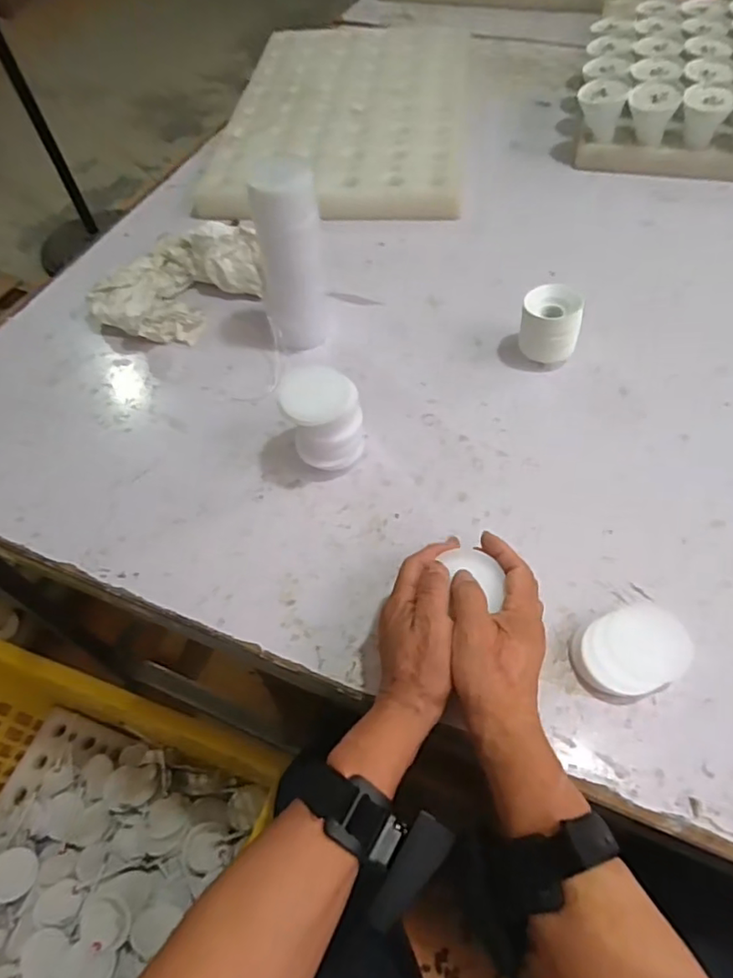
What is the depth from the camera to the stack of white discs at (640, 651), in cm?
44.2
